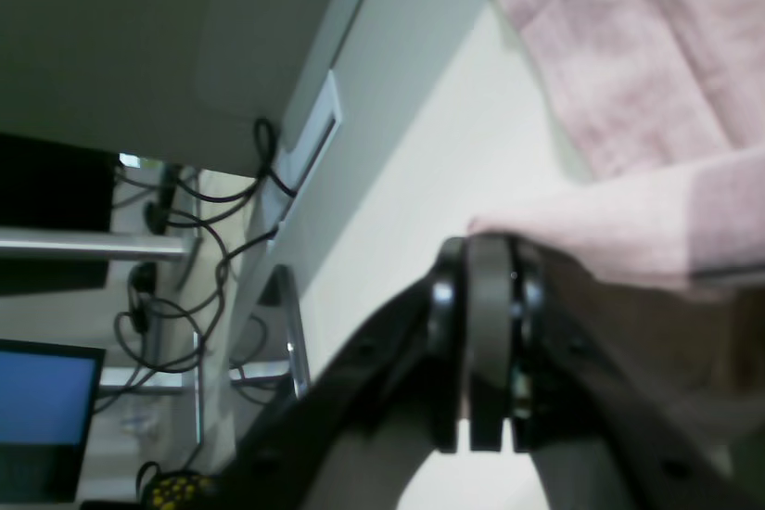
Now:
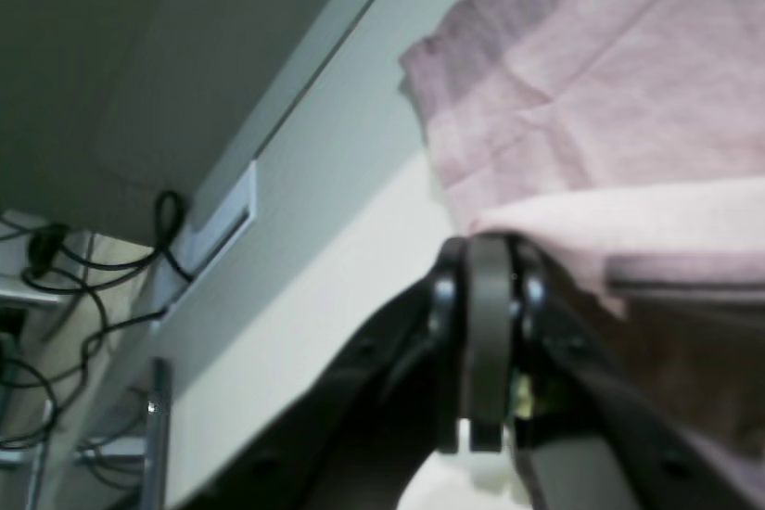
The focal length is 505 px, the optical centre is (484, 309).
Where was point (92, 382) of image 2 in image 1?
[228, 305]
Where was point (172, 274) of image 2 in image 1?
[276, 194]
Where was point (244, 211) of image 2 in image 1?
[330, 118]
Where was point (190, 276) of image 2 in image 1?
[293, 192]
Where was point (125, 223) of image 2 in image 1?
[229, 155]
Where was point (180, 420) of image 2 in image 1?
[308, 314]
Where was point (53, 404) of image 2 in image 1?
[198, 334]
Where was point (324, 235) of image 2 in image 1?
[407, 115]
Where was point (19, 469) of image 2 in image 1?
[183, 393]
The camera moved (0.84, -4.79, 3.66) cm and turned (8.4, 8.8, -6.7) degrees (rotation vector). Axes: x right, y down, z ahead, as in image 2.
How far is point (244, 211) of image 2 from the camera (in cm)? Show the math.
Match in image 1: (330, 118)
Lens distortion: small
Without the rotation = (330, 118) rotated by (-8.4, -8.8, 6.7) degrees = (270, 169)
Disparity in y = 169 - 211 = -42 px
Pixels from centre = 169 - 309 = -140 px
Depth = (focal length · move down - pixels from centre · move ahead) / disparity = (505 · (-4.79) - (-140) · 3.66) / (-42) = (-2418.95 - (-512.4)) / (-42) = -1906.55 / (-42) = 45.4 cm
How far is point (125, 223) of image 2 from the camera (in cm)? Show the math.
Match in image 1: (229, 155)
Lens distortion: small
Without the rotation = (229, 155) rotated by (-8.4, -8.8, 6.7) degrees = (153, 188)
Disparity in y = 188 - 223 = -35 px
Pixels from centre = 188 - 309 = -121 px
Depth = (focal length · move down - pixels from centre · move ahead) / disparity = (505 · (-4.79) - (-121) · 3.66) / (-35) = (-2418.95 - (-442.86)) / (-35) = -1976.09 / (-35) = 56.5 cm
